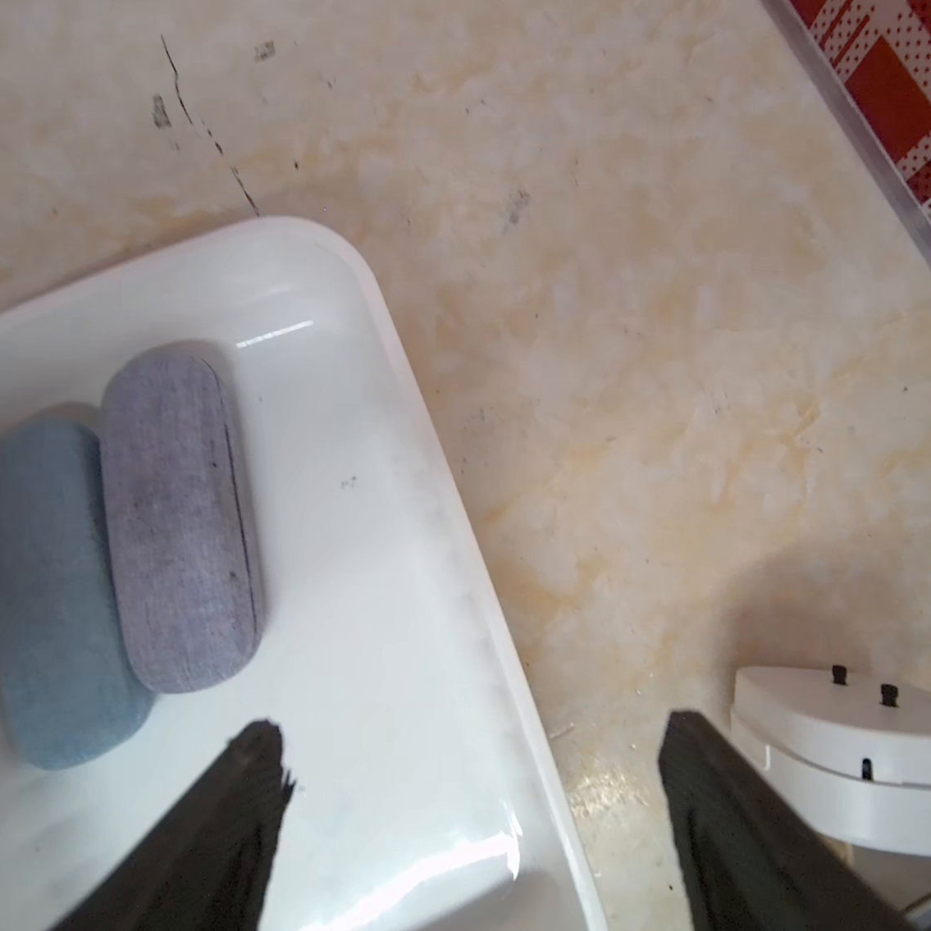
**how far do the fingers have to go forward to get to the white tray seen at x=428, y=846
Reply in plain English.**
Depth-wise, along the approach, the white tray seen at x=428, y=846 lies in front of the fingers by 0.101 metres.

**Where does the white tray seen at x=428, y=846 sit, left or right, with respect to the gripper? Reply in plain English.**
Relative to my fingers, the white tray seen at x=428, y=846 is on my left.

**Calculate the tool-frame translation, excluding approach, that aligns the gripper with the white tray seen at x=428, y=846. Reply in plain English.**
In the tool frame, pointing the fingers straight at the white tray seen at x=428, y=846 calls for a shift of 0.020 metres left and 0.198 metres down.

